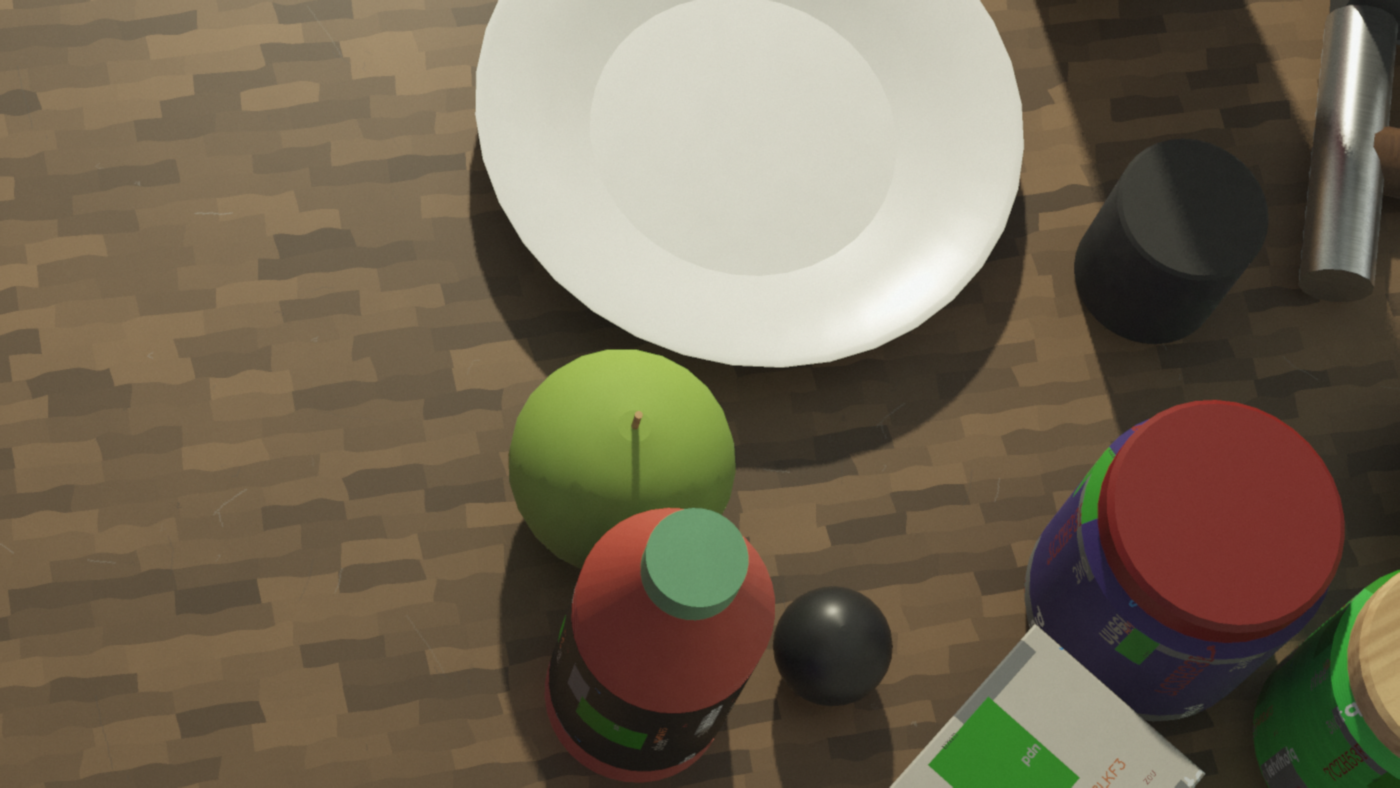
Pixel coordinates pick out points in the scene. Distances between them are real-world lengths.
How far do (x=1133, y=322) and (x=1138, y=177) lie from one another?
5.7 cm

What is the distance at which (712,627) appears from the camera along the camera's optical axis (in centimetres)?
86.6

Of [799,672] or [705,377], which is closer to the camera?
[799,672]

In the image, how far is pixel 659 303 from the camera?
1022 mm

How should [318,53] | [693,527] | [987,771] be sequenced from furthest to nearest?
[318,53] → [987,771] → [693,527]

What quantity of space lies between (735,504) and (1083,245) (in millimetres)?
160

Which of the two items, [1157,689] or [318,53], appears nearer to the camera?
[1157,689]

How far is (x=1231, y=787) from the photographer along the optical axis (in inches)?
39.50

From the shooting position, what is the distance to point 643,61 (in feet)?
3.504

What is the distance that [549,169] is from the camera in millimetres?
1038

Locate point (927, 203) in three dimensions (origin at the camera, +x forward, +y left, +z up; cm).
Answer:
(105.7, -8.1, 6.8)

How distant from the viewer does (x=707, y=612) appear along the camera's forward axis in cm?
85.2

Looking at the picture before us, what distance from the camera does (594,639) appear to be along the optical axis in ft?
2.890

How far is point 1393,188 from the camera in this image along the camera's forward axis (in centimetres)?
108.1

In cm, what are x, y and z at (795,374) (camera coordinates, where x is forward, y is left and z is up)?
(103.6, -3.4, 0.7)

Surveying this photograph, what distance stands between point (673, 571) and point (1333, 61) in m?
0.384

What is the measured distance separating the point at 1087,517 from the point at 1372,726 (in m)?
0.110
